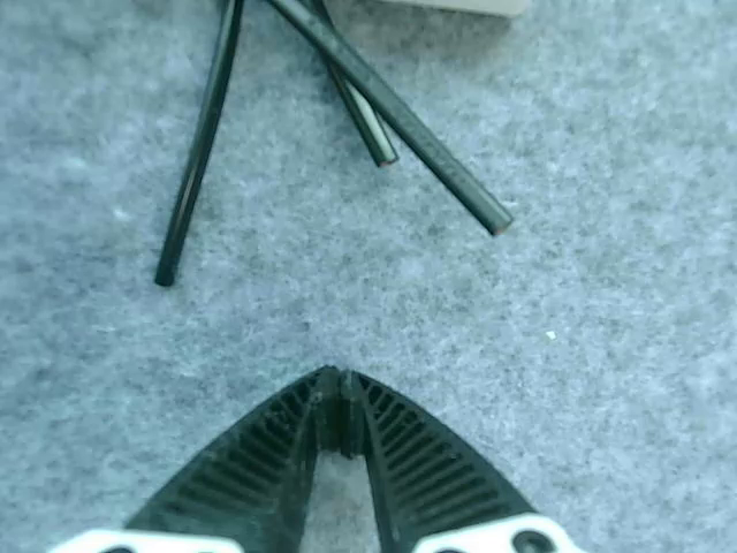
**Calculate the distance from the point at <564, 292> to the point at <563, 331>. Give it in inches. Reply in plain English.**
Roughly 0.4 inches in a straight line.

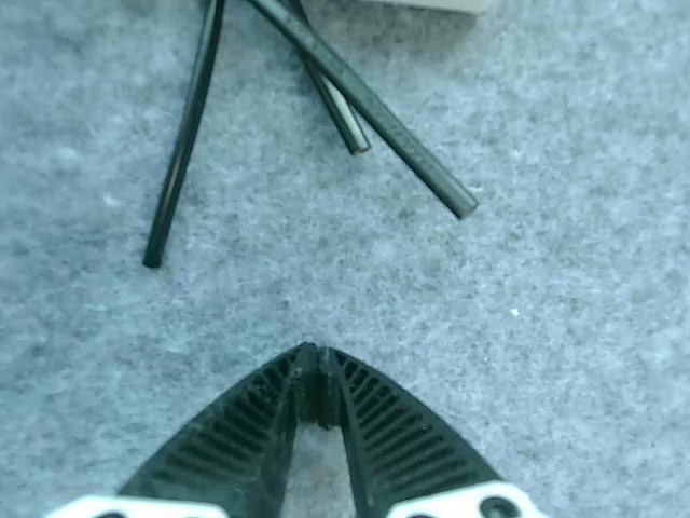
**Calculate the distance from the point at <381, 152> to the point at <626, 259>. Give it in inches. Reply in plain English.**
Roughly 2.8 inches in a straight line.

